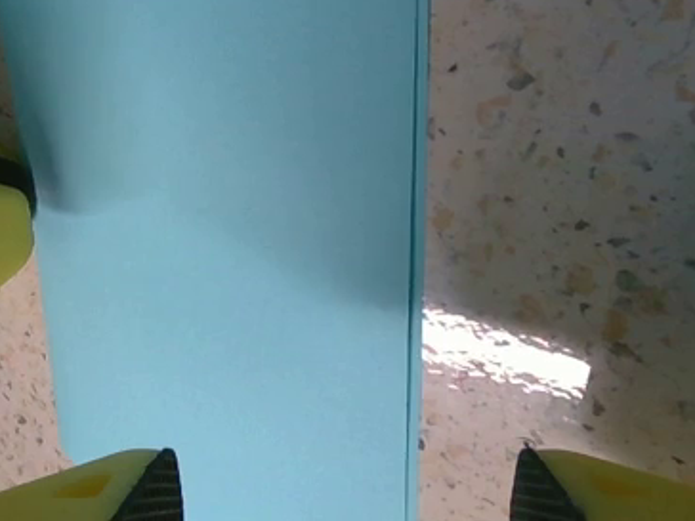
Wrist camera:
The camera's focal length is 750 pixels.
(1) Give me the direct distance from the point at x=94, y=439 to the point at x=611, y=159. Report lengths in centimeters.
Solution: 14.0 cm
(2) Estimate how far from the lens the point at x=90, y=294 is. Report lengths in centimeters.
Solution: 16.1 cm
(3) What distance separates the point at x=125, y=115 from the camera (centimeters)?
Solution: 13.6 cm
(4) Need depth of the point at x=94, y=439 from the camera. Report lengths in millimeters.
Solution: 179 mm
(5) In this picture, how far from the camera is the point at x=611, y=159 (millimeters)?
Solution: 88 mm
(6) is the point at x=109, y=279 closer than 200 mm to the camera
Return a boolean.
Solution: true
